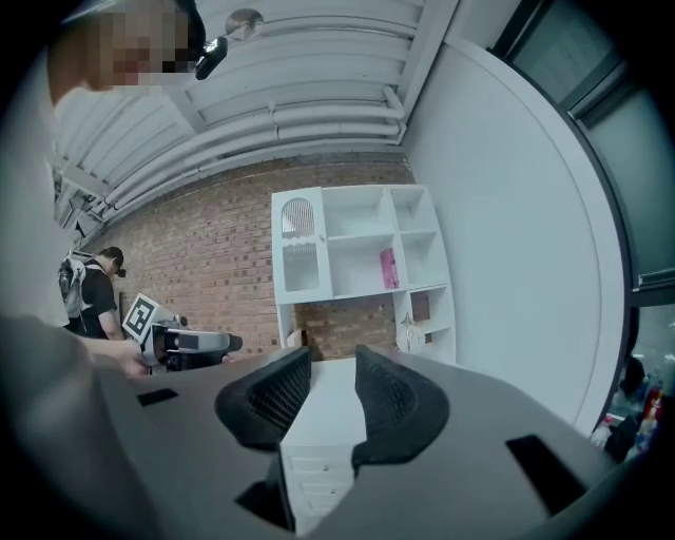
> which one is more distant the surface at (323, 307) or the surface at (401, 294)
The surface at (323, 307) is the farther one.
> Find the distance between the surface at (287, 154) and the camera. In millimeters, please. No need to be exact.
I'd say 1325 millimeters.
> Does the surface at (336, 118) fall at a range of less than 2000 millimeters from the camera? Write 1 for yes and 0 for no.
1
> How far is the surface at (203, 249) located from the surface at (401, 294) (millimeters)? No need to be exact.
Best guess: 1596 millimeters.
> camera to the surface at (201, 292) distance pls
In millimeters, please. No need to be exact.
Maybe 1096 millimeters.
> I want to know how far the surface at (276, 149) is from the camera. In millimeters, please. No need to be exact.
Maybe 1171 millimeters.
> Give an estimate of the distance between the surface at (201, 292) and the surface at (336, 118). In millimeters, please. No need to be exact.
Best guess: 1817 millimeters.
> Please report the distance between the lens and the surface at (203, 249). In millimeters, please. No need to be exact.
It's roughly 1156 millimeters from the lens.
